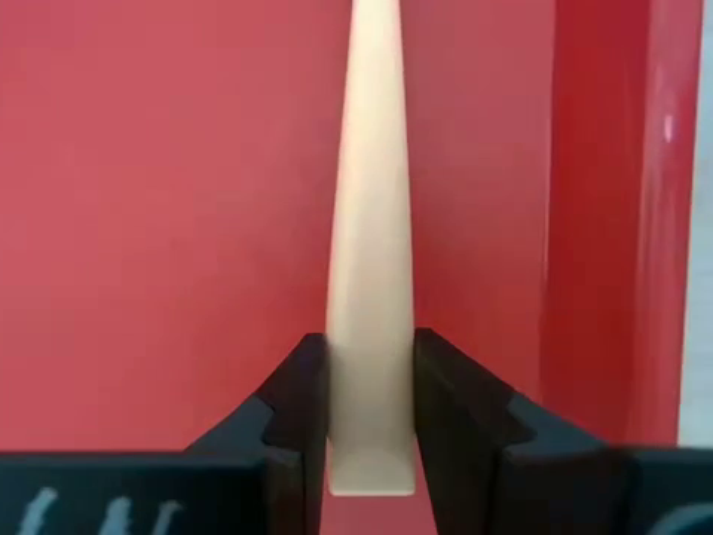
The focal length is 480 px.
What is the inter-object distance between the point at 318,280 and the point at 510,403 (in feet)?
0.23

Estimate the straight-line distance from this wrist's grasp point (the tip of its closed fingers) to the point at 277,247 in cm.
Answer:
3.9

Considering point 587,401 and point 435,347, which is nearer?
point 435,347

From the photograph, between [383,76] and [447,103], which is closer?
[383,76]

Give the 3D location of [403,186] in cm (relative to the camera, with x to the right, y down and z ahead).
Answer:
(0.9, -1.7, 9.9)

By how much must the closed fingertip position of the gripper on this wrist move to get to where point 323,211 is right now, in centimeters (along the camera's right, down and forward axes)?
(-1.0, -3.4, 1.9)

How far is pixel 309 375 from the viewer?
0.08 meters

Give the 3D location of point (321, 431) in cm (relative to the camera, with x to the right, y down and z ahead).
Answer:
(-0.6, 2.6, 7.6)

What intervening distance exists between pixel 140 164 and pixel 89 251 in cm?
3.0

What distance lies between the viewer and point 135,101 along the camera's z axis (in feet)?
0.42

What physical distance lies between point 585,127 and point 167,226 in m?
0.11

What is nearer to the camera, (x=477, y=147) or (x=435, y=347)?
(x=435, y=347)

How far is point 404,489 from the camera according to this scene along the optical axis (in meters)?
0.09

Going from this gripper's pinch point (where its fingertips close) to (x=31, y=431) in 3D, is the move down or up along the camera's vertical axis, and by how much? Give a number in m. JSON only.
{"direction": "down", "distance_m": 0.033}

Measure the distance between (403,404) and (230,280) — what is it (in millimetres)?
64

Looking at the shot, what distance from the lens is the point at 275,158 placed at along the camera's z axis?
127mm

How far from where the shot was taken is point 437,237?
128 mm

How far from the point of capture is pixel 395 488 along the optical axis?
0.09 meters

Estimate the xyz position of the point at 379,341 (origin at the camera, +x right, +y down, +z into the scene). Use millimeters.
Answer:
(4, 14, 92)

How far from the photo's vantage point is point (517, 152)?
12.5 cm

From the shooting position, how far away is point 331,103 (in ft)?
0.41

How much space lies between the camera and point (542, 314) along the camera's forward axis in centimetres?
12.9

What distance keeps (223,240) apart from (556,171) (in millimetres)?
89

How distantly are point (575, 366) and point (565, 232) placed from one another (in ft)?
0.11

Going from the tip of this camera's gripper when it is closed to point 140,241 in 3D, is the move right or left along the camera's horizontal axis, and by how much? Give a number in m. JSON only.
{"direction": "left", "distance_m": 0.063}
